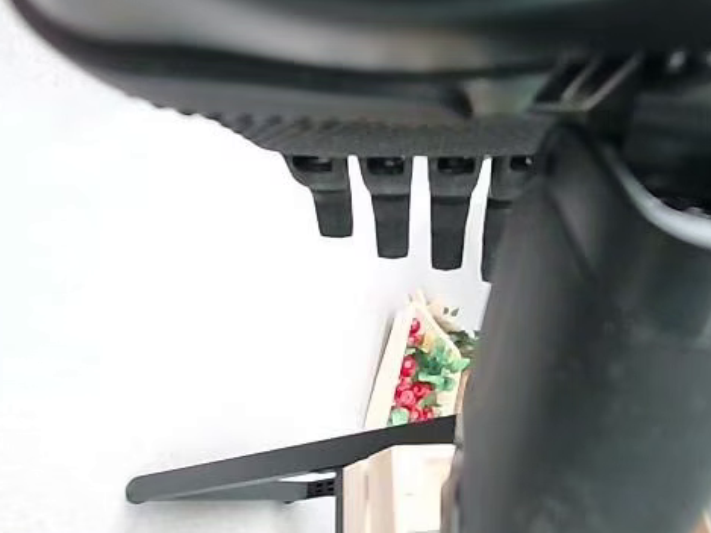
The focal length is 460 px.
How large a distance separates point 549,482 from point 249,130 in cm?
7.2

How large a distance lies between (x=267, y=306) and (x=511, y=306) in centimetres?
83.5

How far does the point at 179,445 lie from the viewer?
0.633 m

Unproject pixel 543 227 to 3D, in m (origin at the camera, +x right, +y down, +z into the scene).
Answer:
(0.027, -0.005, 0.062)

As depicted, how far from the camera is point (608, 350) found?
0.057 metres

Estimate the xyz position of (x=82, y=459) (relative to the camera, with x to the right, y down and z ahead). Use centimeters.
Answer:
(-29.5, 21.2, 53.3)

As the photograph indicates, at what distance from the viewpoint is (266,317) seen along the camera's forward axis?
0.865 meters

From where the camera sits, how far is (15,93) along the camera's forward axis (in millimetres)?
618

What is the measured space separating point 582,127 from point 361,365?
1.081 metres

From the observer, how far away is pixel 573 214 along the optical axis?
0.058 metres

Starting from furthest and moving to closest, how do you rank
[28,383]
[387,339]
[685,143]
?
1. [387,339]
2. [28,383]
3. [685,143]

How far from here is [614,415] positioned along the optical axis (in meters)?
0.059

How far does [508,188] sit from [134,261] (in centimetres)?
67.1

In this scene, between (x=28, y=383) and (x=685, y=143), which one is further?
(x=28, y=383)

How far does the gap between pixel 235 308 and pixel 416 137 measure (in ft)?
2.539

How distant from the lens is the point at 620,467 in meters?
0.062

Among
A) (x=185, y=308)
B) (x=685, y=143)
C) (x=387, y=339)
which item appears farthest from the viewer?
(x=387, y=339)

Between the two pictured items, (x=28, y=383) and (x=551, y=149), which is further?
(x=28, y=383)

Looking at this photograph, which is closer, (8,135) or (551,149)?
(551,149)

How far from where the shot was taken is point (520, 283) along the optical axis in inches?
2.63

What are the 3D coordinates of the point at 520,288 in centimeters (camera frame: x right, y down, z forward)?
(2.5, 0.3, 6.7)

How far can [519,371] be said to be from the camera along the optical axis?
6.8 centimetres
